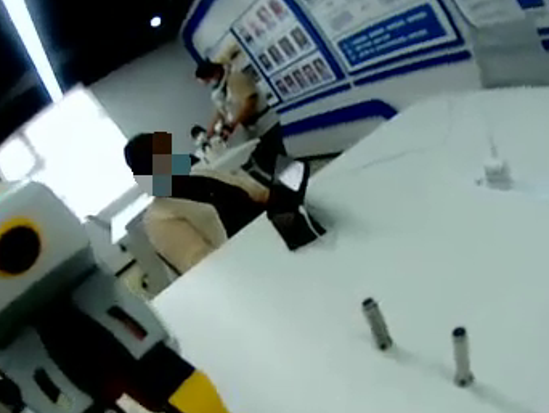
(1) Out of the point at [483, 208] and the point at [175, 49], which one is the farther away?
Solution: The point at [175, 49].
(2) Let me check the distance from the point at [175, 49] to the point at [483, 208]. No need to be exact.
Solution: 499 centimetres.
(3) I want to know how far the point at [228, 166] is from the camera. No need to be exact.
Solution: 213 centimetres.
